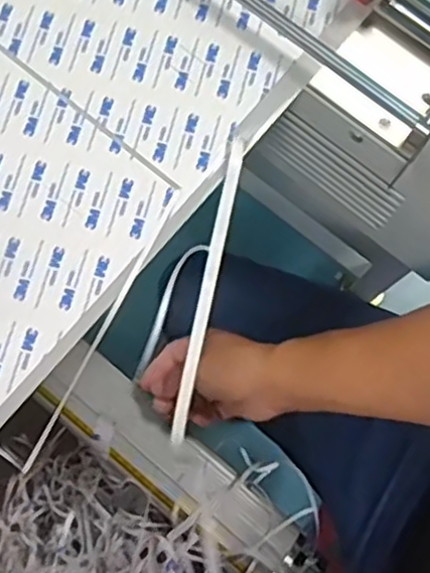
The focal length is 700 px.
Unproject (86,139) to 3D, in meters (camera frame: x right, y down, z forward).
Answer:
(-0.080, -0.091, 0.433)

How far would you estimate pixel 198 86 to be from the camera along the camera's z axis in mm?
445

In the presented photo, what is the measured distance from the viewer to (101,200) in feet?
1.38

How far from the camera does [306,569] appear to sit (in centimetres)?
61.6

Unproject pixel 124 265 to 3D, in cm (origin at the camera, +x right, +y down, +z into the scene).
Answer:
(-5.4, -1.3, 41.3)

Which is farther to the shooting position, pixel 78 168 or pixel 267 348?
pixel 267 348

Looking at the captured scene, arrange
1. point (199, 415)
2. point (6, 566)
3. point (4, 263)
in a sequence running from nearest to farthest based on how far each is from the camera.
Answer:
point (4, 263) < point (199, 415) < point (6, 566)

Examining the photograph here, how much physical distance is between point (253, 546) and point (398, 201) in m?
0.32

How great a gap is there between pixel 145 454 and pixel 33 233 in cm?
27.9

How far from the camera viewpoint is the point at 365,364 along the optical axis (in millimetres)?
483

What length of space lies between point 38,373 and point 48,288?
50 millimetres

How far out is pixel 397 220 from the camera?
0.54m

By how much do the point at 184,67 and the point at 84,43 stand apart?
0.07 m

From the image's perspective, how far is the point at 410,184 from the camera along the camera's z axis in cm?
47.2

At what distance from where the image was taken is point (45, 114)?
0.44 meters

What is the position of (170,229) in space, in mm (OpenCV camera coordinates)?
(-27, -35, 425)

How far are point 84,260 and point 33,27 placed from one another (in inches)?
6.36

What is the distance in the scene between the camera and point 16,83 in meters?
0.44

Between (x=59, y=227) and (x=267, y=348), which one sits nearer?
(x=59, y=227)

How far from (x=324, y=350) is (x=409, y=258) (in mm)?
137

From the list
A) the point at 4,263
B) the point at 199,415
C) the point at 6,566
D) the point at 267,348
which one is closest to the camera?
the point at 4,263

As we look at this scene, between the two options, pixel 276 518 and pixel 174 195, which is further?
pixel 276 518

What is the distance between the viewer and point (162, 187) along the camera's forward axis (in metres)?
0.43
